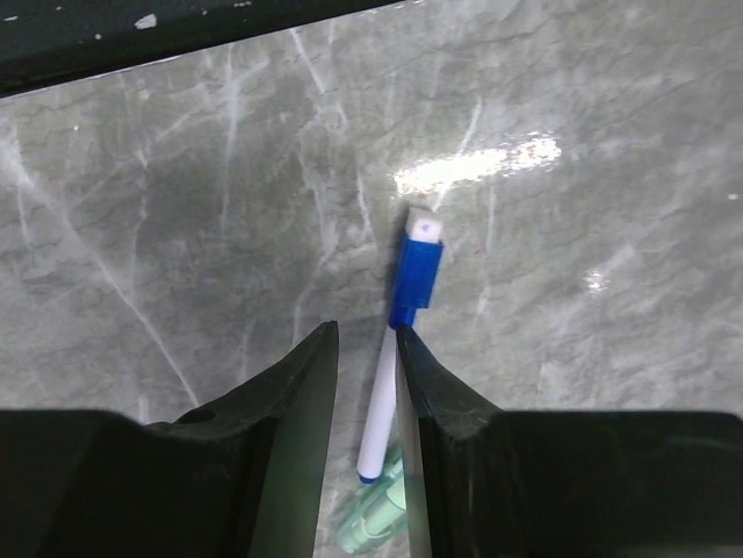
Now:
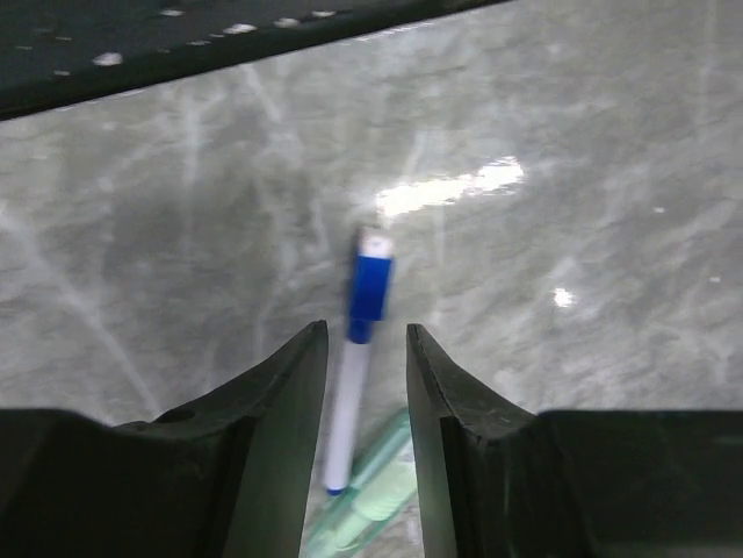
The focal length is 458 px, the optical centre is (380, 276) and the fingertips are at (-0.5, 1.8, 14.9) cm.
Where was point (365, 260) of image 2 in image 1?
[413, 244]
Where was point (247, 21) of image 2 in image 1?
out of view
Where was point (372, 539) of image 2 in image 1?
[403, 528]
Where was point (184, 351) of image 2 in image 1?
[219, 333]
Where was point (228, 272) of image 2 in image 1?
[266, 253]
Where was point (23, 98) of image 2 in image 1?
[56, 64]
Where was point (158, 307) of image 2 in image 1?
[193, 287]
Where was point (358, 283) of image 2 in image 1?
[403, 268]
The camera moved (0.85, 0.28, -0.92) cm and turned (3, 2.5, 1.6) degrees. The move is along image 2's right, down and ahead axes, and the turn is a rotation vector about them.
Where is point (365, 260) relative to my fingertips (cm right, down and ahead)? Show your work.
Match in image 1: (413, 244)
Lens distortion: small
Corrected for the turn = (413, 244) rotated by (-3, -2.5, -1.6) degrees = (392, 267)
Disparity in x = 392 - 365 = 27 px
Pixels from centre = 392 - 380 = 12 px
Depth = (focal length * move right - pixels from centre * move ahead) / disparity = (458 * 0.85 - 12 * (-0.92)) / 27 = (389.3 - (-11.04)) / 27 = 400.34 / 27 = 14.8 cm
Right of the camera = (x - centre x) * depth / focal length = (365 - 380) * 14.8 / 458 = -0.5 cm
Down from the camera = (y - centre y) * depth / focal length = (260 - 276) * 14.8 / 458 = -0.5 cm
Offset = (right, down, depth) - fingertips = (-0.5, -0.5, 14.8) - (-0.5, 1.8, 14.9) = (0.0, -2.3, -0.1) cm
Between the fingers? no
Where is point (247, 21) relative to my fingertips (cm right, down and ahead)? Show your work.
Match in image 1: out of view, so can't triangulate
Estimated depth: about 13.3 cm
Right of the camera = (x - centre x) * depth / focal length = (247 - 380) * 13.3 / 458 = -3.9 cm
Down from the camera = (y - centre y) * depth / focal length = (21 - 276) * 13.3 / 458 = -7.4 cm
Offset = (right, down, depth) - fingertips = (-3.9, -7.4, 13.3) - (-0.5, 1.8, 14.9) = (-3.4, -9.2, -1.6) cm
Between the fingers? no
